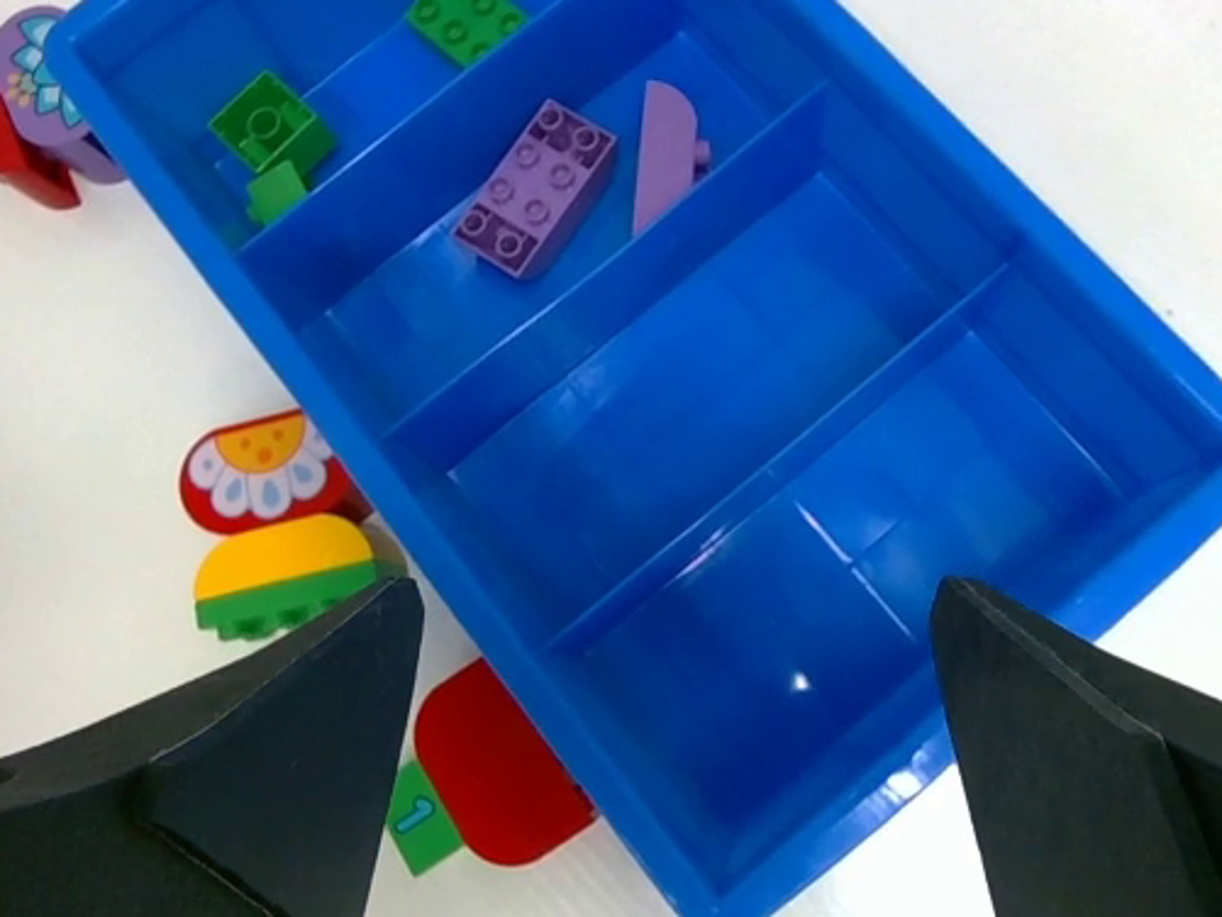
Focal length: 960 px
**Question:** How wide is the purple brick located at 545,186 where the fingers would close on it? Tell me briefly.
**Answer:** It's about 0.036 m across.

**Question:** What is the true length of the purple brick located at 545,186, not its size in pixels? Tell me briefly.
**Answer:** Roughly 0.062 m.

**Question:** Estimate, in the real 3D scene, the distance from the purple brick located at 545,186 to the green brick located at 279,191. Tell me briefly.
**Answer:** Close to 0.094 m.

